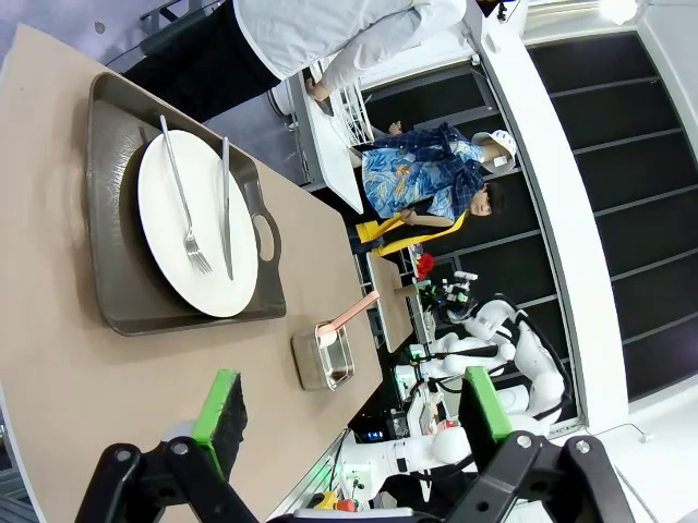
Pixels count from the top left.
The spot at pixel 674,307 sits 3.44 metres from the camera.
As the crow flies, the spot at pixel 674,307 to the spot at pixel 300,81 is 4.59 metres.
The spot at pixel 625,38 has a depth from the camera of 3.52 metres.
